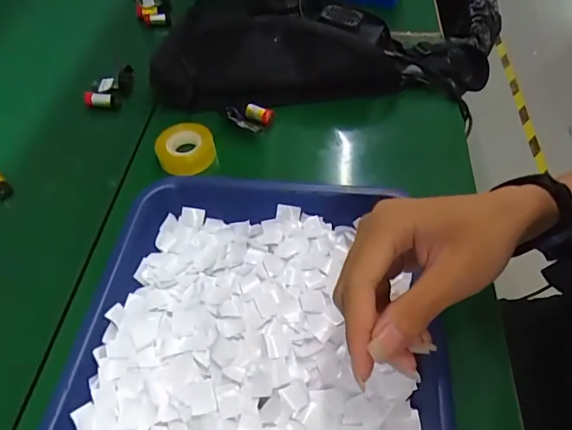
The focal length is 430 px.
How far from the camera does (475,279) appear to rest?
0.23 m

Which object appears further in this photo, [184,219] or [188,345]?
[184,219]

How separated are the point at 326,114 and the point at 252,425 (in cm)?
35.2

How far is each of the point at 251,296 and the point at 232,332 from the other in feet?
0.10

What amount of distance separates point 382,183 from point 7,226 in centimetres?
36.0

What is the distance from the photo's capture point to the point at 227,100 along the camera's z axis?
49.9 cm

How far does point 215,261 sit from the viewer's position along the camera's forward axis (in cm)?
35.1

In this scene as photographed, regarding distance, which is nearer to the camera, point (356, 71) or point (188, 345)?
point (188, 345)

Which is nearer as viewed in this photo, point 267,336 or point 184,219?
point 267,336

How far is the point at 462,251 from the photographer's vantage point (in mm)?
228

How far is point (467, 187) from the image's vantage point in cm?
44.3

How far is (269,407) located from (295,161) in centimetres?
33.8

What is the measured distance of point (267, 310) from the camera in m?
0.31

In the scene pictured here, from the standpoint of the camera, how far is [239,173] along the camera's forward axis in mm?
552

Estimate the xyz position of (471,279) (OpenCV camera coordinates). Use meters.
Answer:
(0.096, 0.033, 0.224)

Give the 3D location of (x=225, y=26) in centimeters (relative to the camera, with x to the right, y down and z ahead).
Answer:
(-6.7, -20.8, 47.9)

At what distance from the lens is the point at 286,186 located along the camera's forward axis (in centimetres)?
37.8

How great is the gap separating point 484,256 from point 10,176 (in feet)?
1.40

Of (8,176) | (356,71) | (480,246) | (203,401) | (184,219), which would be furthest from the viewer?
(356,71)

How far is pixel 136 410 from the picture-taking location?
282 mm

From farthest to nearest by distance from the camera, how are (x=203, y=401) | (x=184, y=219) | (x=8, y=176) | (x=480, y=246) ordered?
(x=8, y=176) > (x=184, y=219) > (x=203, y=401) > (x=480, y=246)

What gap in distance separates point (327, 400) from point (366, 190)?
17.3 centimetres

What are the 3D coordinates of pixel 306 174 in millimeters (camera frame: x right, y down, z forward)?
(27, -53, 573)
